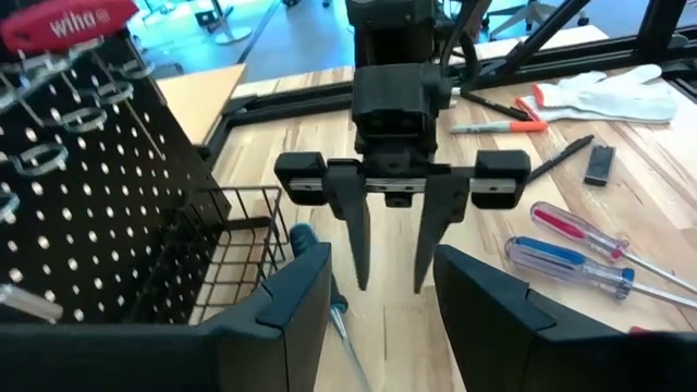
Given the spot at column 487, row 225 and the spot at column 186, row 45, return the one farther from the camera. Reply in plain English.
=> My answer is the spot at column 186, row 45.
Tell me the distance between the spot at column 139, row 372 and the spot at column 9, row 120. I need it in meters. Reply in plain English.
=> Around 0.269 meters.
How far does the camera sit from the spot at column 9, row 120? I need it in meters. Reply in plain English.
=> It's 0.215 meters away.
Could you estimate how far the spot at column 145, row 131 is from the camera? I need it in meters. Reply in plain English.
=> Depth: 0.334 meters.
